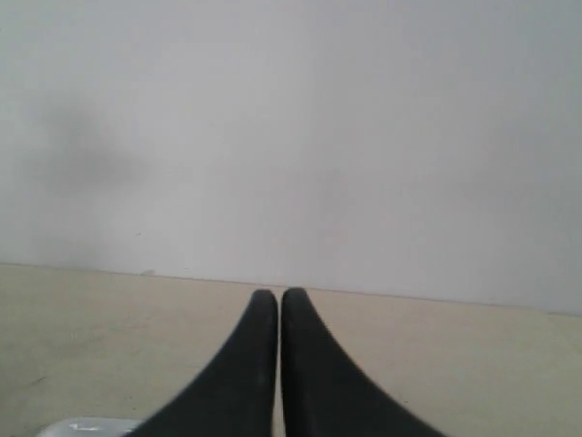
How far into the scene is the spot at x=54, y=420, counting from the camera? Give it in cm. Depth: 45.2 cm.
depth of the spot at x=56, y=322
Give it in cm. That's 60.2 cm.
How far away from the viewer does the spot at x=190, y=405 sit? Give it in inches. It's about 2.8 in away.
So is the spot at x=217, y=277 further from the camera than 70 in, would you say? no
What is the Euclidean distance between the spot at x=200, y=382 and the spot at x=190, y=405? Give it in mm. About 7 mm, straight-line.
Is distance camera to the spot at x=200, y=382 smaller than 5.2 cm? no
